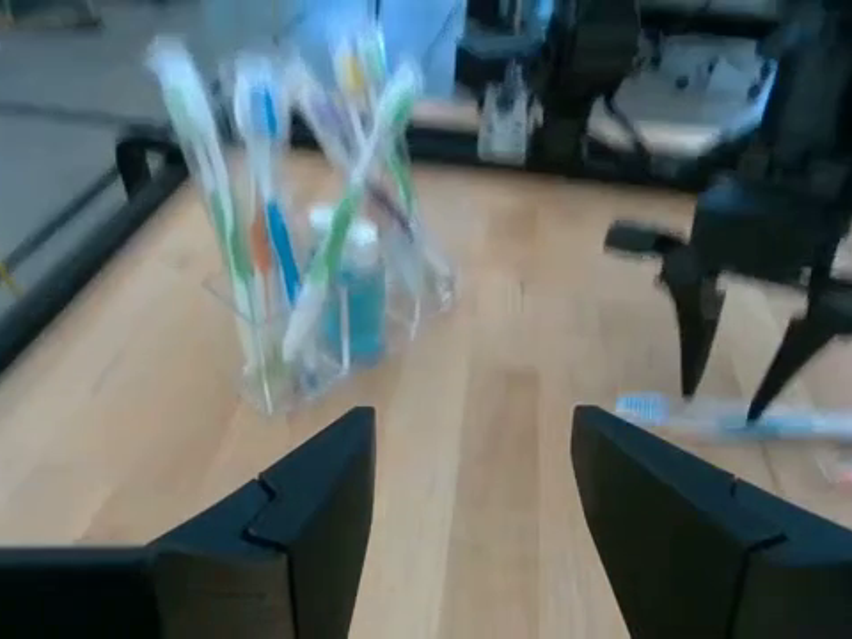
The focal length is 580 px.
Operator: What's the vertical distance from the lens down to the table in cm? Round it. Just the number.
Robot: 29
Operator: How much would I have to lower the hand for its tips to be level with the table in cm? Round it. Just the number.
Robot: 20
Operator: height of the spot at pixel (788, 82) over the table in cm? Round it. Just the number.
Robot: 19
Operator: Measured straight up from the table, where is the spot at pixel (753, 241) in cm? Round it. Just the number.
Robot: 14
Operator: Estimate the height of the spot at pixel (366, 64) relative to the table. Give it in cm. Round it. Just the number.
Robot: 17
